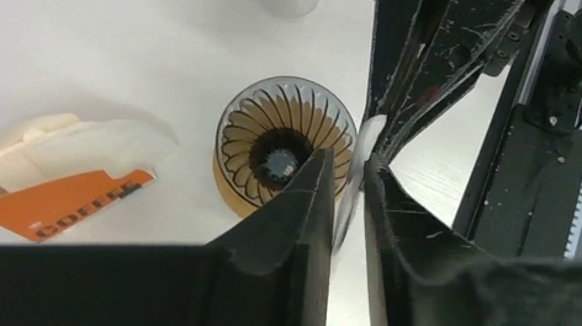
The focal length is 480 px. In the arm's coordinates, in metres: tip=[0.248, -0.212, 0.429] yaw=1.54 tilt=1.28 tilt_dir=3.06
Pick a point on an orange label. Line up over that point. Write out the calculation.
Orange label: pixel (47, 208)
Going straight down, the gripper lands at: (286, 268)
Gap right in the picture: about -0.222 m
Gap up in the picture: about 0.040 m
Picture right, in the arm's axes = (cos(yaw), sin(yaw)) = (cos(1.54), sin(1.54)) = (0.031, 1.000)
Picture up, in the arm's axes = (-sin(yaw), cos(yaw)) = (-1.000, 0.031)
Move = gap right * picture right + gap up * picture up = -0.222 * (0.031, 1.000) + 0.040 * (-1.000, 0.031) = (-0.047, -0.221) m
Target = tip + move = (0.248, -0.212) + (-0.047, -0.221) = (0.201, -0.433) m
Length of the move = sqrt((-0.047)^2 + (-0.221)^2) = 0.226 m
Already lined up (within 0.02 m)? 0.226 >= 0.02, so no
